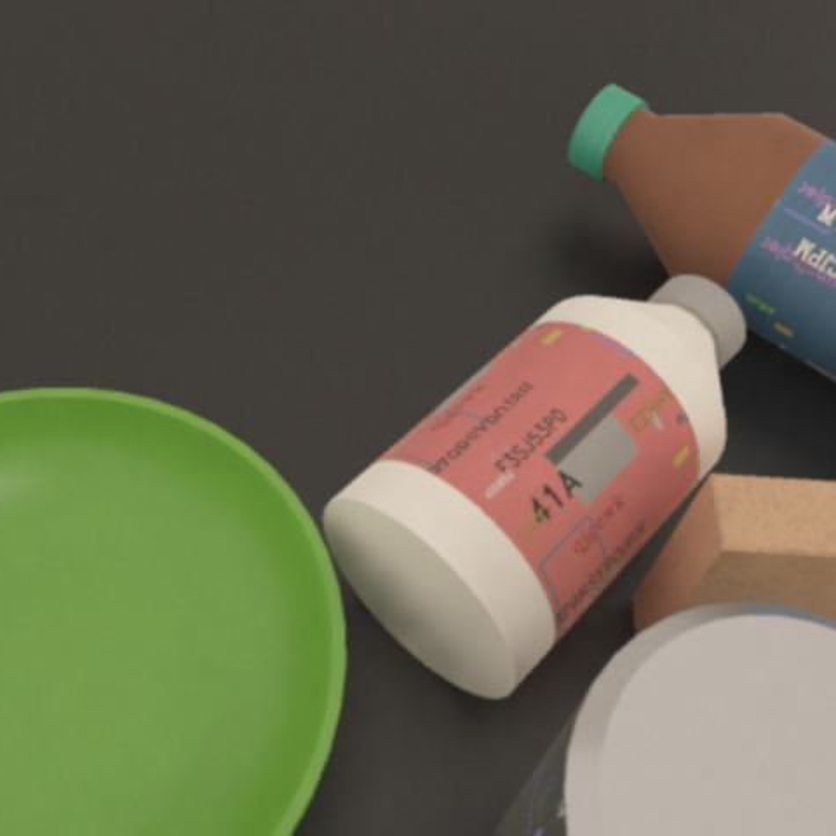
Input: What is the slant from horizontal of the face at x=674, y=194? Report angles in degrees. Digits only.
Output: 66
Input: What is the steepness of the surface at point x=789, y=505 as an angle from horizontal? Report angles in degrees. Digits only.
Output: 0
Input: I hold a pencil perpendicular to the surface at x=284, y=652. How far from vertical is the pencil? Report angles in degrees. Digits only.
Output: 39
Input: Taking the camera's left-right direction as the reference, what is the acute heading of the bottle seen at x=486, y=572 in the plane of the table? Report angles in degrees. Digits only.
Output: 47
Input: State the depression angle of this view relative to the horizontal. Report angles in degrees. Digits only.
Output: 56
